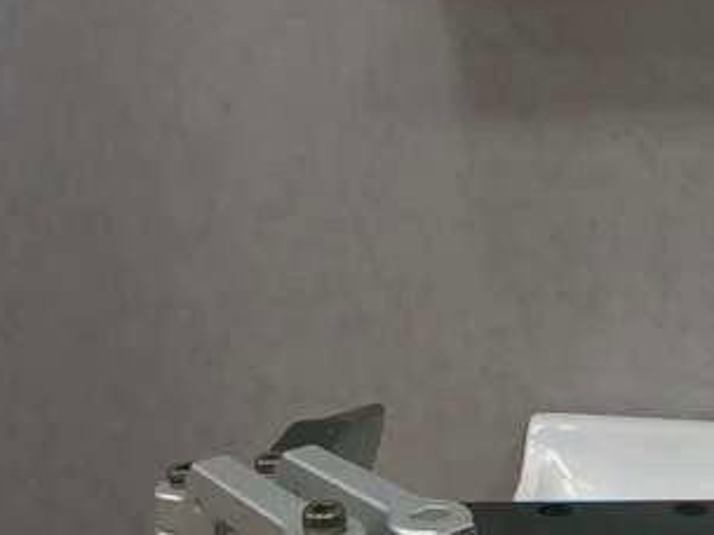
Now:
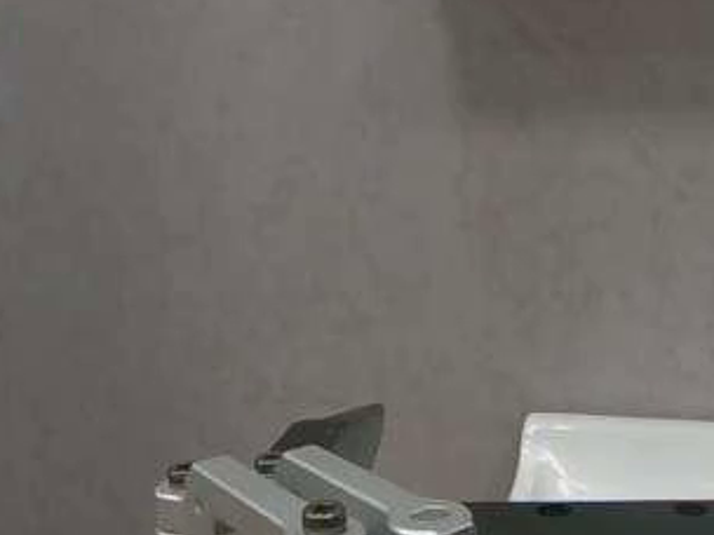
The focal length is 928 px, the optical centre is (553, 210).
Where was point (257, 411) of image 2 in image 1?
[260, 411]
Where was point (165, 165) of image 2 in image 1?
[169, 165]
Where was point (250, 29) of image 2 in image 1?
[253, 29]
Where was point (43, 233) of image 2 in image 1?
[47, 233]
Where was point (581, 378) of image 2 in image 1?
[584, 379]
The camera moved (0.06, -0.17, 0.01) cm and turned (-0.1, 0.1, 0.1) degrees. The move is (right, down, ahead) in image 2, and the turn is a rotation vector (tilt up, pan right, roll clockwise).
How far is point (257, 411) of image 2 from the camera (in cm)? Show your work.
Match in image 1: (260, 411)
Lens distortion: small
Without the rotation = (260, 411) rotated by (0.1, -0.1, -0.1) degrees = (259, 410)
Disparity in x = 259 - 257 = 2 px, too small to triangulate
Depth by eye ≈ 78.7 cm
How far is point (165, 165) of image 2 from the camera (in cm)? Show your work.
Match in image 1: (169, 165)
Lens distortion: small
Without the rotation = (169, 165) rotated by (0.1, -0.1, -0.1) degrees = (167, 164)
Disparity in x = 167 - 165 = 2 px, too small to triangulate
Depth by eye ≈ 75.8 cm
